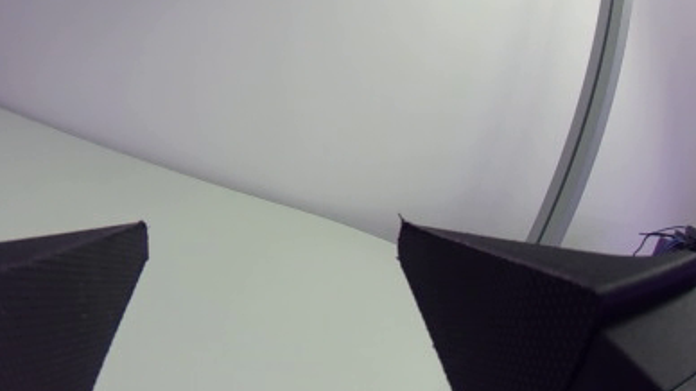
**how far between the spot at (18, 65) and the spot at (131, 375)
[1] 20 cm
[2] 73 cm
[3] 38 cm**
[2]

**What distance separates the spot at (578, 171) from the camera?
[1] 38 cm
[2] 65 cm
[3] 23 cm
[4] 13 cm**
[2]

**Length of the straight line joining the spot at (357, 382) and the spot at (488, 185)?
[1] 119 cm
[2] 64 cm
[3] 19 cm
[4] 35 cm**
[2]

